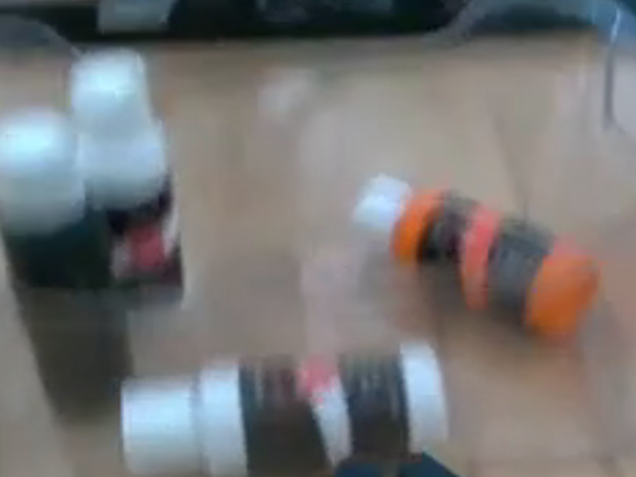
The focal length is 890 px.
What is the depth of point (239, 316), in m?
0.224
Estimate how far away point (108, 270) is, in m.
0.285
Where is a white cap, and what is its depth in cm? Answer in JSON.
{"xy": [31, 171], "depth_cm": 25.7}
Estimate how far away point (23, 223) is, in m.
0.262
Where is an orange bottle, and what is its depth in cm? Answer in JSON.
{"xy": [429, 226], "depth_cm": 34.8}
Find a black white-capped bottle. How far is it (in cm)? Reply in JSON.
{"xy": [121, 143], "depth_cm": 27.7}
